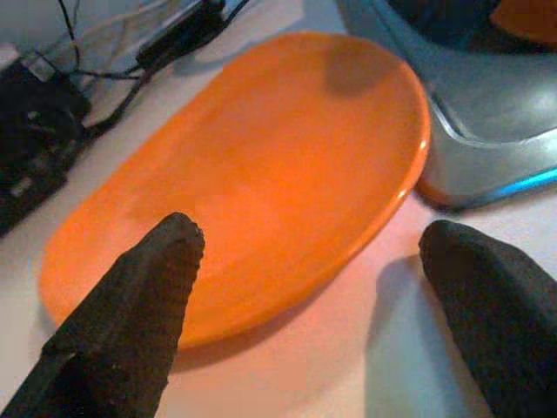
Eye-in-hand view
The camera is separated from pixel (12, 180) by 38.1 cm.
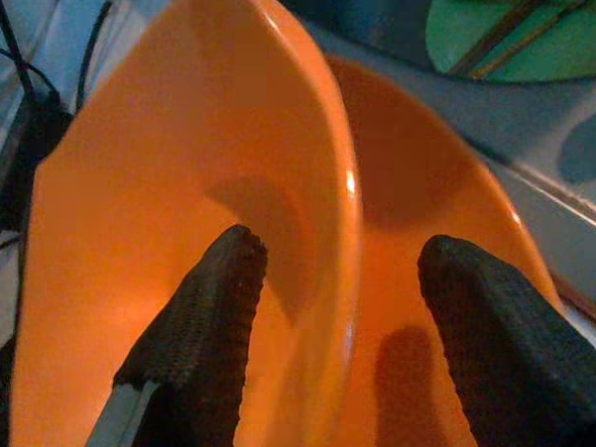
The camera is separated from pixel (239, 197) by 15.5 cm.
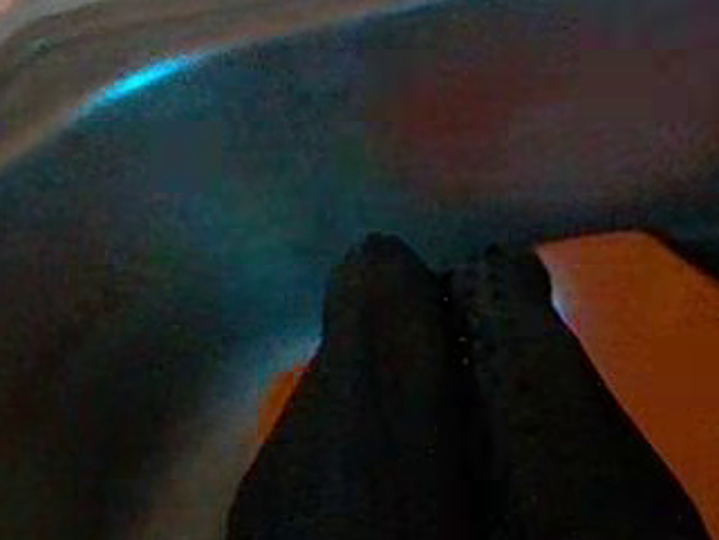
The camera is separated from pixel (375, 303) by 8.4 cm.
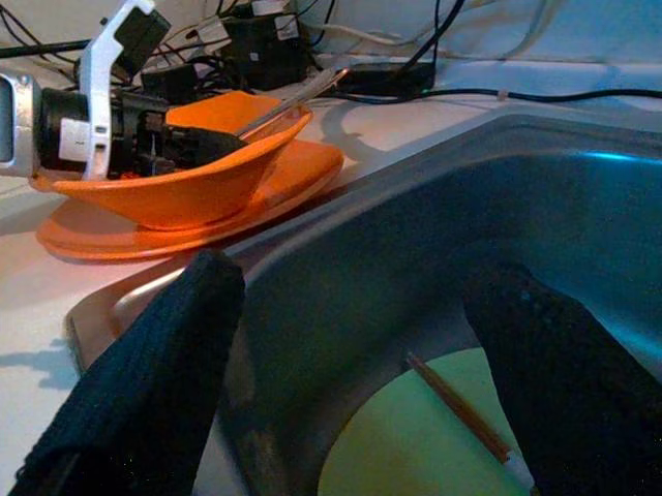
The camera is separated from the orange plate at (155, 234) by 29.7 cm.
